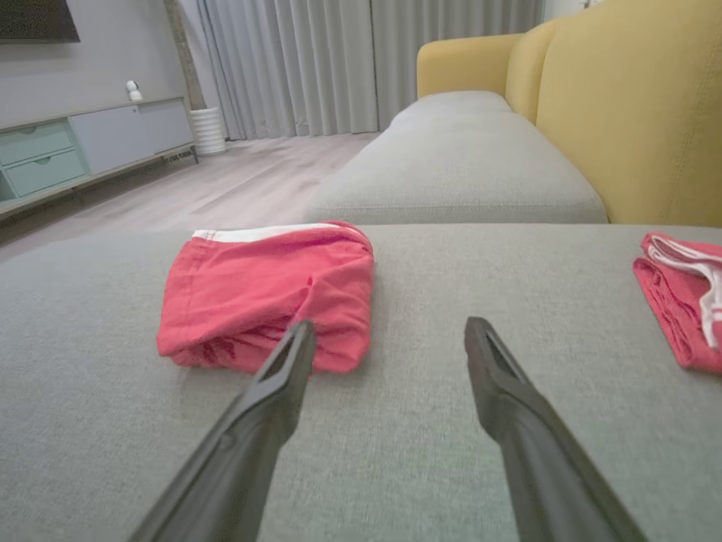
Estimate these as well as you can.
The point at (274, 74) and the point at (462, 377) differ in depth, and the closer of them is the point at (462, 377).
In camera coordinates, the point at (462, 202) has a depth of 2.2 feet.
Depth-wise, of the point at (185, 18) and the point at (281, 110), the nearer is the point at (185, 18).
